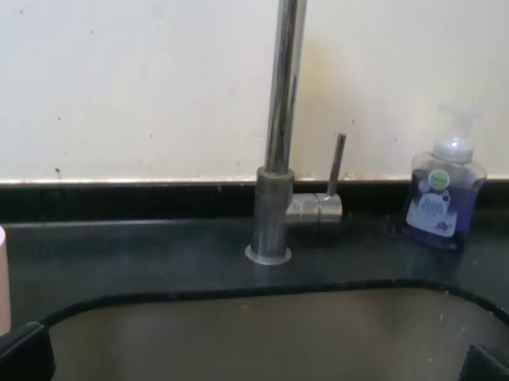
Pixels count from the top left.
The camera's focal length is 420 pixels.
To get to the faucet seen at column 285, row 209, must the soap bottle seen at column 447, row 176 move right or left in the picture?
left
Would a 14 cm advance of the gripper leave its fingertips short of the spot where they're even with the faucet seen at column 285, row 209? Yes or no?
yes
